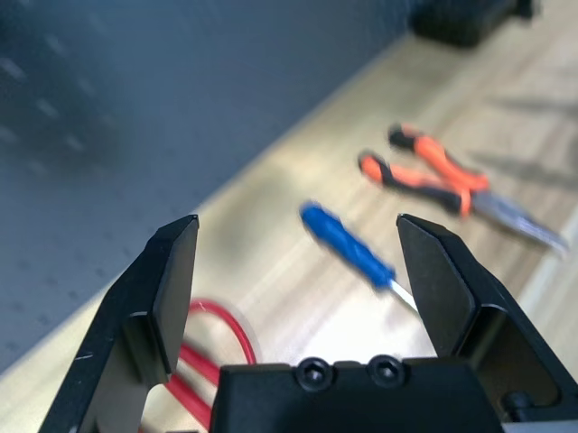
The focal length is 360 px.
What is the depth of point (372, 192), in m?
0.314
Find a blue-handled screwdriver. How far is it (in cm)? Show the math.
Location: (323, 225)
Edges: (352, 266), (368, 248)
Size in pixels = √((368 − 352)² + (266 − 248)²) = 24 px
True size ≈ 1.8 cm
Distance from the camera = focal length × true size ÷ size in pixels = 360 × 1.8 ÷ 24 = 27.0 cm
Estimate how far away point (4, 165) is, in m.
0.191
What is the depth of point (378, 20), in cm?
40.6
